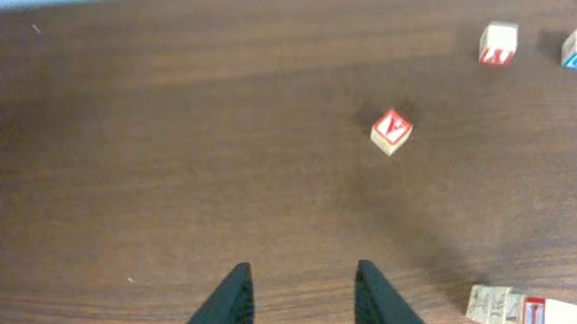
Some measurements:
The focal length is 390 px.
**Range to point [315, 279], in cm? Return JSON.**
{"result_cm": 38.7}

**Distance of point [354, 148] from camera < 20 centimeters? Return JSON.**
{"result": false}

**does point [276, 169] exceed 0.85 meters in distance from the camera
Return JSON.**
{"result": false}

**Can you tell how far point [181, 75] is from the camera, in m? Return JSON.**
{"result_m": 0.482}

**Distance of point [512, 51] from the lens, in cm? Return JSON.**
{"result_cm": 40.5}

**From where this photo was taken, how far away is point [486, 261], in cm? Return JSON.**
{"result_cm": 37.2}

